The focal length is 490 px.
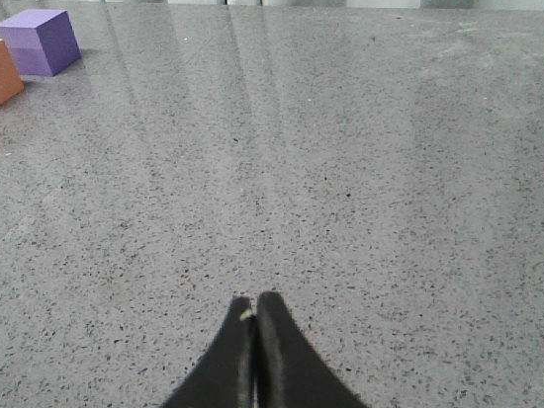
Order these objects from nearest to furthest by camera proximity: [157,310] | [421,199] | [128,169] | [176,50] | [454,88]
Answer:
1. [157,310]
2. [421,199]
3. [128,169]
4. [454,88]
5. [176,50]

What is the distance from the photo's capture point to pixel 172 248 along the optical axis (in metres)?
0.336

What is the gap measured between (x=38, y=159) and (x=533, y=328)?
40.4cm

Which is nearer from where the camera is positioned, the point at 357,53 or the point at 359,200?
the point at 359,200

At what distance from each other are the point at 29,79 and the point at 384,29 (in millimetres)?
438

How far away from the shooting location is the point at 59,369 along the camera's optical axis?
0.267 m

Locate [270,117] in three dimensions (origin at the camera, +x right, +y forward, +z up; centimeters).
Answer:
(-0.1, 46.8, 8.4)

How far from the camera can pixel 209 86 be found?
0.529m

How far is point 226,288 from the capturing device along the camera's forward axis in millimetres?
305

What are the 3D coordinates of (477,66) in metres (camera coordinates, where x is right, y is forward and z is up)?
(0.213, 0.518, 0.143)

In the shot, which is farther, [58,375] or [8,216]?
[8,216]

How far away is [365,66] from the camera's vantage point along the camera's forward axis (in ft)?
1.766

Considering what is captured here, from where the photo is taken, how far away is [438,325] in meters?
0.275

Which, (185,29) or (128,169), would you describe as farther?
(185,29)

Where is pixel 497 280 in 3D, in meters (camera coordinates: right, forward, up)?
(0.134, 0.298, -0.045)

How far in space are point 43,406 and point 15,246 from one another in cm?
13.9

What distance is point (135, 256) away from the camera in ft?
1.091

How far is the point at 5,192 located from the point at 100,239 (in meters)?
0.118

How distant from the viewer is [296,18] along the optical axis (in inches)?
26.48

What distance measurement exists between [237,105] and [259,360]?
0.422 m

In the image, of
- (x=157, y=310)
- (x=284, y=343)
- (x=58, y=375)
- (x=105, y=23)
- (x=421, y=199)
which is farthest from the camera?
(x=105, y=23)

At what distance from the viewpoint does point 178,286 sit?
0.309 meters

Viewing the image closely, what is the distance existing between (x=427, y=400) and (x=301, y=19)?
0.551 meters
